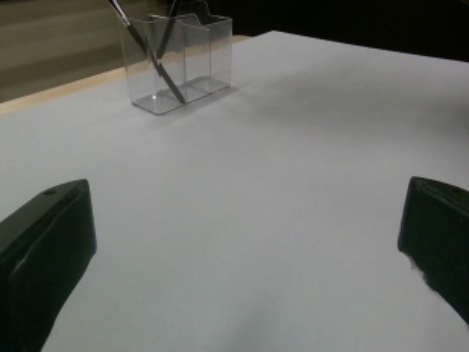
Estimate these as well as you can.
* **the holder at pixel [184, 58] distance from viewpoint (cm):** 36.3
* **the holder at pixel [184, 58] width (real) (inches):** 5.1
